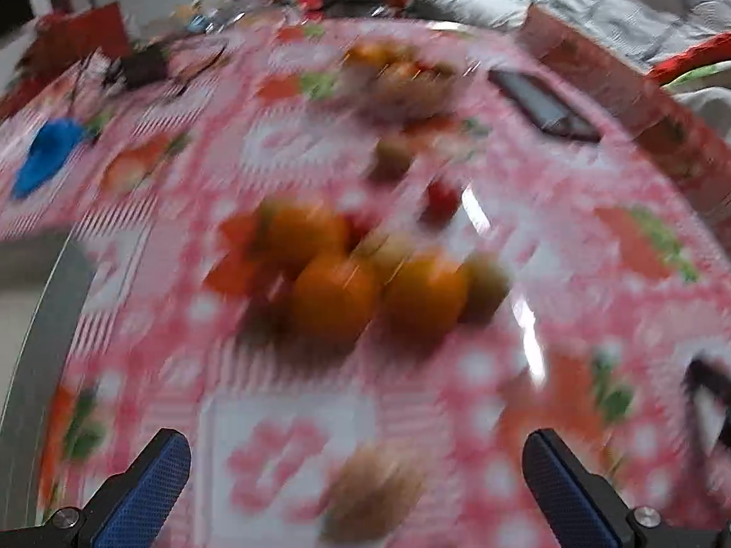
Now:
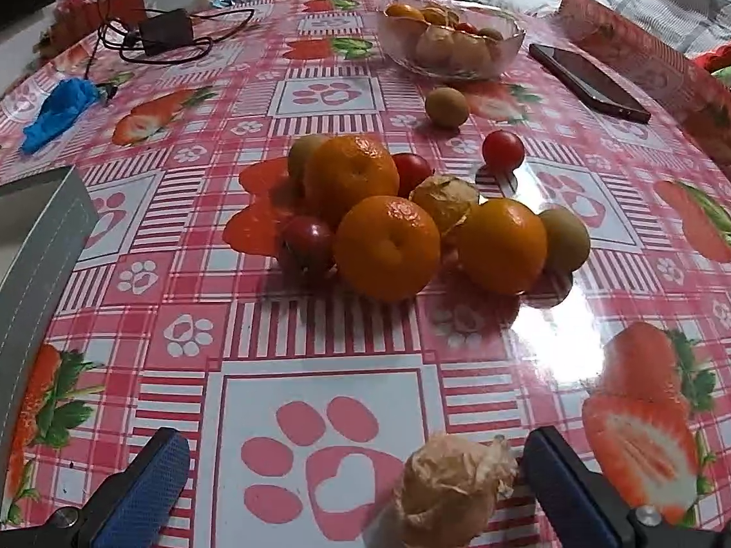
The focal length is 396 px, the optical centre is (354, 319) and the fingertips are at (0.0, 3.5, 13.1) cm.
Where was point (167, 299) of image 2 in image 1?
[161, 341]
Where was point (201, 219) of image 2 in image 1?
[186, 270]
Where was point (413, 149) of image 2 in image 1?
[364, 198]
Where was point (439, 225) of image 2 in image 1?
[378, 277]
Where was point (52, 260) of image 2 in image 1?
[63, 313]
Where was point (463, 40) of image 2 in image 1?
[417, 80]
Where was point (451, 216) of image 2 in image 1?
[388, 267]
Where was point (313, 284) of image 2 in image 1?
[279, 327]
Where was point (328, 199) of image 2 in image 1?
[288, 256]
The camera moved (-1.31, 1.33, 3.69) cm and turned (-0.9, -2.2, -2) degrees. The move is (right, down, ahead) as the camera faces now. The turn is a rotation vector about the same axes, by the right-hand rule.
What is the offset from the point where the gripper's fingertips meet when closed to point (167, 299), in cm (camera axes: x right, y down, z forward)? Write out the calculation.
In image 1: (161, 341)
Lens distortion: too large to triangulate
Depth ≈ 14.4 cm
Right of the camera ≈ -7.4 cm
Down from the camera ≈ -0.8 cm
From the fingertips = (right, down, depth) - fingertips = (-7.4, -0.8, 14.4) - (0.0, 3.5, 13.1) = (-7.4, -4.3, 1.3) cm
If I closed now, would that point be between the fingertips? no
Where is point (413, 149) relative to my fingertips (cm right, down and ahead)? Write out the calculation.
In image 1: (364, 198)
Lens distortion: too large to triangulate
Depth ≈ 20.0 cm
Right of the camera ≈ 3.2 cm
Down from the camera ≈ -9.3 cm
From the fingertips = (right, down, depth) - fingertips = (3.2, -9.3, 20.0) - (0.0, 3.5, 13.1) = (3.2, -12.8, 6.9) cm
If I closed now, would that point be between the fingertips? no
